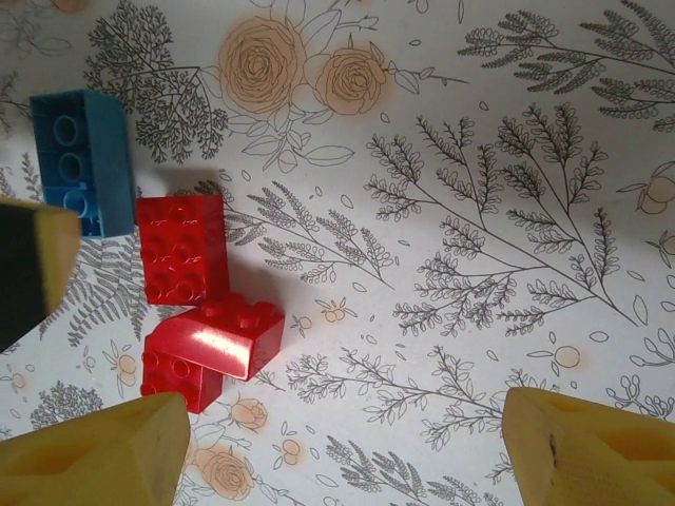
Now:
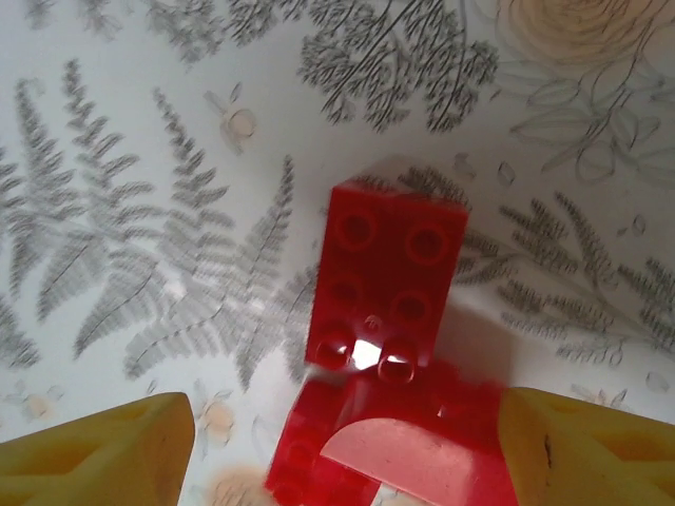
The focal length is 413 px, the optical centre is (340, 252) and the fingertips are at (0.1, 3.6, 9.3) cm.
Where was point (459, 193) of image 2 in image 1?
[225, 191]
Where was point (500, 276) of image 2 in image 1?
[258, 236]
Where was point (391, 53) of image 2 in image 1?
[177, 122]
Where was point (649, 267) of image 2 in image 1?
[331, 215]
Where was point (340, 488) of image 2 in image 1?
[175, 377]
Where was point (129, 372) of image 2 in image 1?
[72, 343]
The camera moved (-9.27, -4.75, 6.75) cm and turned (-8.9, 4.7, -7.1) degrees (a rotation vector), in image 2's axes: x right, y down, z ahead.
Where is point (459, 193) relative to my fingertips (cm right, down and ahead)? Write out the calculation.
In image 1: (225, 191)
Lens distortion: small
Corrected for the turn = (225, 191) rotated by (8.9, -4.7, 7.1) degrees = (195, 104)
Parallax in x = 195 − 459 = -264 px
Pixels from centre = 195 − 340 = -145 px
Depth = (focal length × move right − pixels from centre × move ahead) / parallax = (413 × (-9.27) − (-145) × 6.75) / (-264) = (-3828.51 − (-978.75)) / (-264) = -2849.76 / (-264) = 10.8 cm
Right of the camera = (x − centre x) × depth / focal length = (459 − 340) × 10.8 / 413 = 3.1 cm
Down from the camera = (y − centre y) × depth / focal length = (193 − 252) × 10.8 / 413 = -1.5 cm
Offset = (right, down, depth) − fingertips = (3.1, -1.5, 10.8) − (0.1, 3.6, 9.3) = (3.0, -5.1, 1.5) cm
If I closed now, would that point be between the fingertips? no
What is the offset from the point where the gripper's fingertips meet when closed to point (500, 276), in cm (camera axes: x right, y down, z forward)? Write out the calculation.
In image 1: (258, 236)
Lens distortion: small
Corrected for the turn = (258, 236) rotated by (8.9, -4.7, 7.1) degrees = (227, 157)
Parallax in x = 227 − 500 = -273 px
Pixels from centre = 227 − 340 = -113 px
Depth = (focal length × move right − pixels from centre × move ahead) / parallax = (413 × (-9.27) − (-113) × 6.75) / (-273) = (-3828.51 − (-762.75)) / (-273) = -3065.76 / (-273) = 11.2 cm
Right of the camera = (x − centre x) × depth / focal length = (500 − 340) × 11.2 / 413 = 4.3 cm
Down from the camera = (y − centre y) × depth / focal length = (276 − 252) × 11.2 / 413 = 0.7 cm
Offset = (right, down, depth) − fingertips = (4.3, 0.7, 11.2) − (0.1, 3.6, 9.3) = (4.2, -2.9, 1.9) cm
If I closed now, would that point be between the fingertips? no
